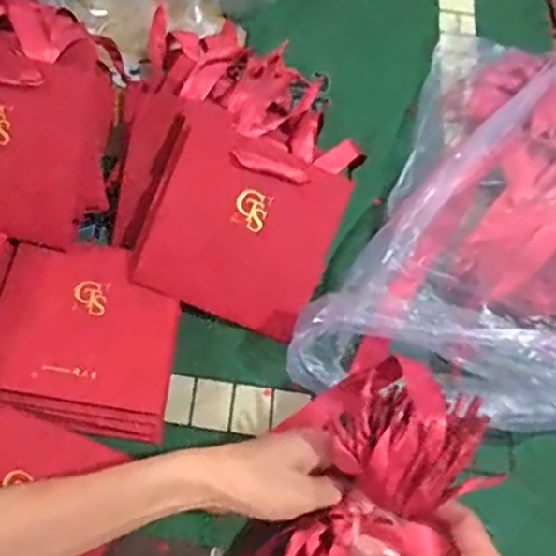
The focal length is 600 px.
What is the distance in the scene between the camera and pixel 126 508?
0.345 meters

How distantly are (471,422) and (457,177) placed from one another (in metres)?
0.247

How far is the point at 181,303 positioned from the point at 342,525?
0.206m

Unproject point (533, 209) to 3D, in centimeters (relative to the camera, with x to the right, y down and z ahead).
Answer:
(20.8, -5.7, 55.9)

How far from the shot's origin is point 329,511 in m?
0.393

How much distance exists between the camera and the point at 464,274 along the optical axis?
0.536 meters

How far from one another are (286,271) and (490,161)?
20.9 centimetres

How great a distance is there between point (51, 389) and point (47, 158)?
0.183 meters

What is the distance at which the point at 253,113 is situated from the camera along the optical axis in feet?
1.646

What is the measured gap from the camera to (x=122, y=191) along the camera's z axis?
1.669 feet

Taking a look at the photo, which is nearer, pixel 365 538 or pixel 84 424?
pixel 365 538

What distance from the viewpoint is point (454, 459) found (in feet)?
1.231

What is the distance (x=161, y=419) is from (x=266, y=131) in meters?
0.244

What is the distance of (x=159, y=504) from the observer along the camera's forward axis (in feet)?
1.162

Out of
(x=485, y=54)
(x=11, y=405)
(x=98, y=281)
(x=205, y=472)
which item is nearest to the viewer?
(x=205, y=472)

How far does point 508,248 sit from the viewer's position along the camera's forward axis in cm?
54.6

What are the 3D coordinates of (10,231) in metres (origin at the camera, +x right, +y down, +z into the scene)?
(-0.221, -0.039, 0.468)

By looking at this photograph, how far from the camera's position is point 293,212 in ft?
1.629

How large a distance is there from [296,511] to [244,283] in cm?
18.9

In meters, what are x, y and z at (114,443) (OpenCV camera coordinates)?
(-0.122, 0.123, 0.429)

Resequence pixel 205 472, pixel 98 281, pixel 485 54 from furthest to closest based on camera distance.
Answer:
1. pixel 485 54
2. pixel 98 281
3. pixel 205 472

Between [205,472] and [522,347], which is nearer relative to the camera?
[205,472]

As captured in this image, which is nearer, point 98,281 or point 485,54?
point 98,281
